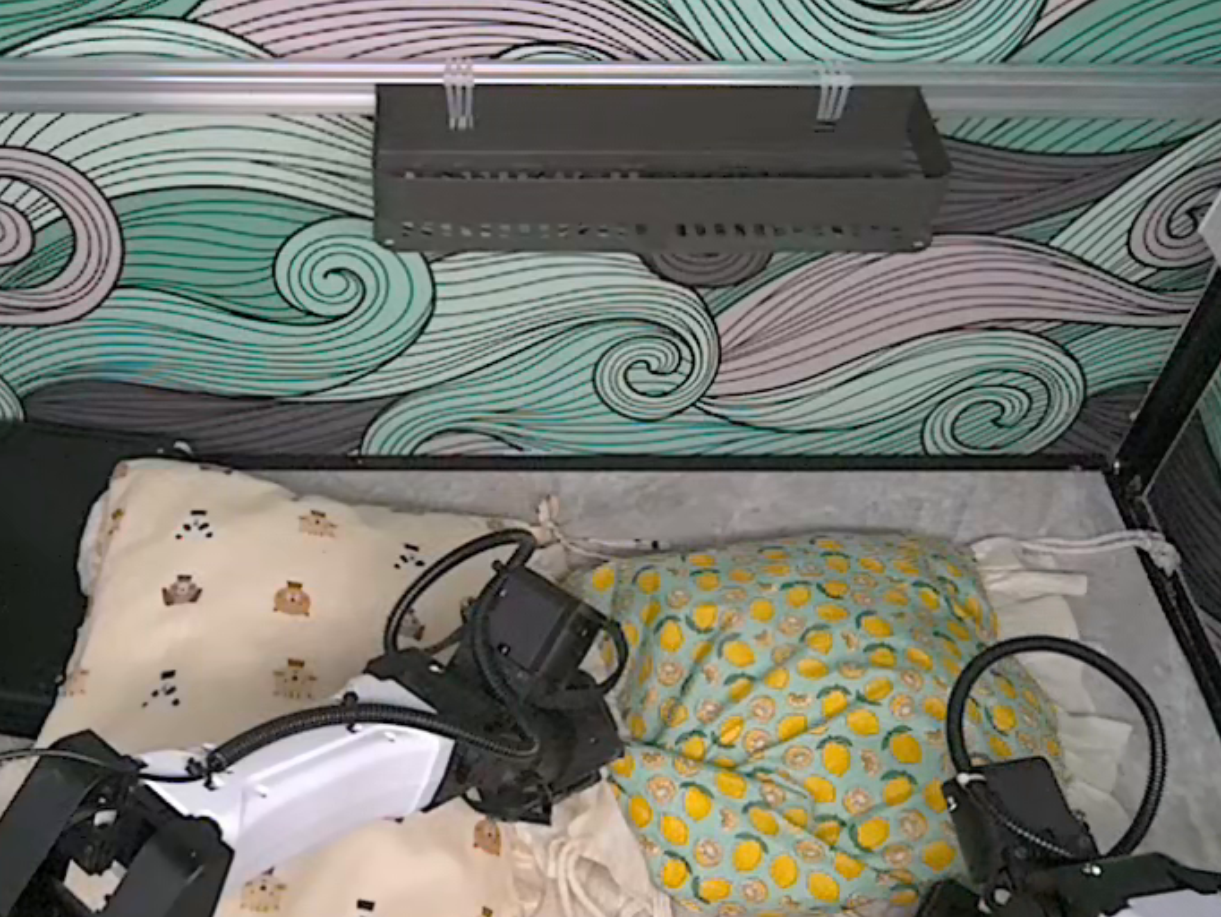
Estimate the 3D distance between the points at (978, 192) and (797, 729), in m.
0.470
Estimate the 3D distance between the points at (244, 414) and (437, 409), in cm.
18.4
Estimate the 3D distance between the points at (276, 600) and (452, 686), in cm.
28.8
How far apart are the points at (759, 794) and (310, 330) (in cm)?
57.7
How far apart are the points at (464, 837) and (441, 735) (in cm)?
26.9
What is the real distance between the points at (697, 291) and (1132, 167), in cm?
35.5
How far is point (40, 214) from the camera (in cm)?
108.3
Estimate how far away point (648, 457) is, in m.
1.281
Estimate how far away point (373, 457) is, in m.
1.279
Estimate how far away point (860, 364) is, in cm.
120.6
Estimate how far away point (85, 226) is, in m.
1.096
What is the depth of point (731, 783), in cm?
89.5
